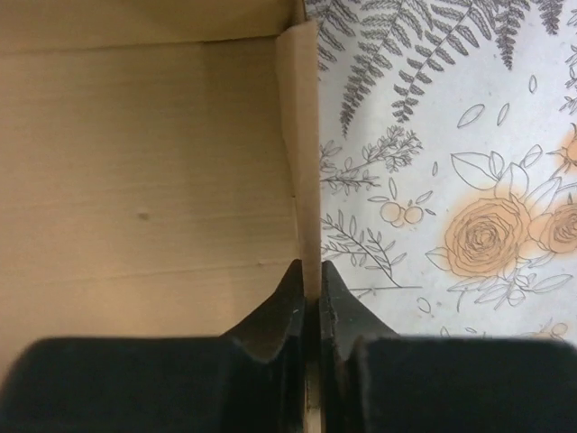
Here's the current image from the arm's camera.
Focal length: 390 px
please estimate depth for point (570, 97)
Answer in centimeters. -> 14.7 centimeters
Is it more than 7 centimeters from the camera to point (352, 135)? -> yep
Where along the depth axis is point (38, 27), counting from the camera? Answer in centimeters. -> 13.2 centimeters
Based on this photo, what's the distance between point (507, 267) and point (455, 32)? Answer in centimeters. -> 10.9 centimeters
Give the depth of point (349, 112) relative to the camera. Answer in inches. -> 5.8 inches
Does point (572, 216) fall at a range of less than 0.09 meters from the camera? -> nope
